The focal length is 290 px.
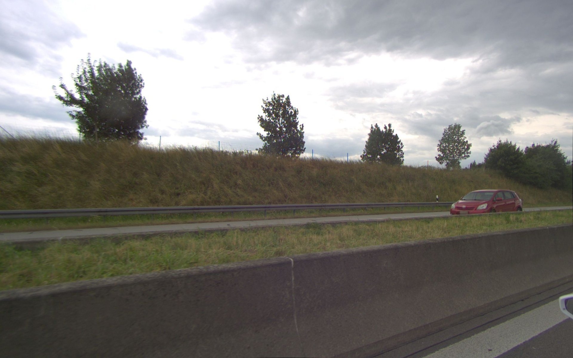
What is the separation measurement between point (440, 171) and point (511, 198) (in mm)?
24925

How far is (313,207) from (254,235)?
1875cm

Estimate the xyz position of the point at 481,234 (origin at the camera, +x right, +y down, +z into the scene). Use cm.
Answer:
(261, 70, 399)

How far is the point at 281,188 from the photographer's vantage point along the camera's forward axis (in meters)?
23.2

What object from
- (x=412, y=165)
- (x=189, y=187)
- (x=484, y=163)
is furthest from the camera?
(x=484, y=163)

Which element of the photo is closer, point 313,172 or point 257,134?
point 313,172

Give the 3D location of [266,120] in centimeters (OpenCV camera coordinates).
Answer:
(-243, -619, 3139)

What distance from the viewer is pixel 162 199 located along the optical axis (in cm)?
1799

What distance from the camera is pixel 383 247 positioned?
300 centimetres

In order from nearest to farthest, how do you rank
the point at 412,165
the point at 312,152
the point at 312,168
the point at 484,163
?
the point at 312,168
the point at 312,152
the point at 412,165
the point at 484,163

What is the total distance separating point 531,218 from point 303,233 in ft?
18.3

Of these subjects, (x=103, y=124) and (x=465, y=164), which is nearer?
(x=103, y=124)

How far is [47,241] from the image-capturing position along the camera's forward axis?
8248 mm

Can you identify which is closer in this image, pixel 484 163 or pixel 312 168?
pixel 312 168

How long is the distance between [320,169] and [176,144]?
517 inches

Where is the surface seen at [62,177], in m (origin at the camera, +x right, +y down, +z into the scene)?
(-13.12, -0.23, 17.02)

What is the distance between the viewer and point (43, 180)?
16.5 m

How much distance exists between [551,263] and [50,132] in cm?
2597

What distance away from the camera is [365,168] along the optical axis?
105 feet

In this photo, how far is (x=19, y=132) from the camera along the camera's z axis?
19323 mm

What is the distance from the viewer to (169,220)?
13.9 meters

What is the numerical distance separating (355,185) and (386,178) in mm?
6034

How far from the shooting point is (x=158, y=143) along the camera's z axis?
22.7 meters
